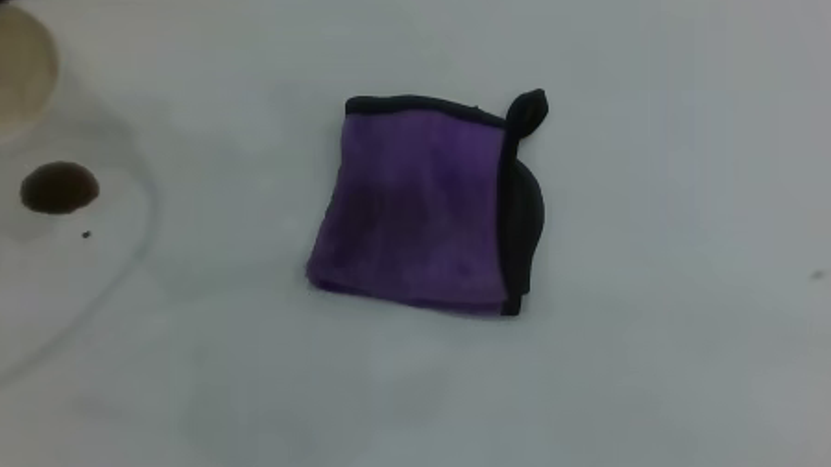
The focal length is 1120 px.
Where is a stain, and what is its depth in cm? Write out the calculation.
Position in the image: (58, 187)
Edges: (21, 187), (98, 187)
Span in pixels = 98 − 21 = 77 px
True span ≈ 4.0 cm
Distance from the camera = focal length × true span ÷ span in pixels = 1120 × 4.0 ÷ 77 = 58.2 cm
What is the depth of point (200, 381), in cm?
53.4
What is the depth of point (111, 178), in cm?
59.8
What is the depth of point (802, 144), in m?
0.606
